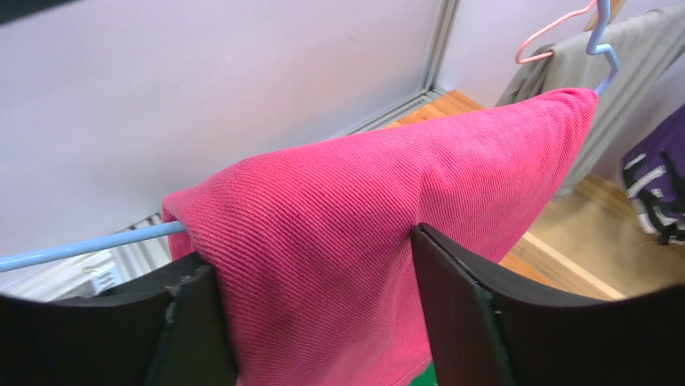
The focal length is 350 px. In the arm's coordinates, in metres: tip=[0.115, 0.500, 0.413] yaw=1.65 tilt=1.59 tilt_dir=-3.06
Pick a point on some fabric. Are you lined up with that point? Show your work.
Fabric: at (386, 201)
Where the gripper would land if lowered vertically: (336, 231)
Error right in the picture ≈ 0.018 m
Error up in the picture ≈ -0.004 m
Picture right, in the arm's axes = (cos(yaw), sin(yaw)) = (cos(1.65), sin(1.65)) = (-0.079, 0.997)
Picture up, in the arm's axes = (-sin(yaw), cos(yaw)) = (-0.997, -0.079)
Move = error right × picture right + error up × picture up = 0.018 × (-0.079, 0.997) + (-0.004) × (-0.997, -0.079) = (0.003, 0.018) m
Target = tip + move = (0.115, 0.500) + (0.003, 0.018) = (0.118, 0.518) m
Length of the move = √(0.003² + 0.018²) = 0.018 m
Lined up (within 0.02 m)? 0.018 < 0.02, so yes
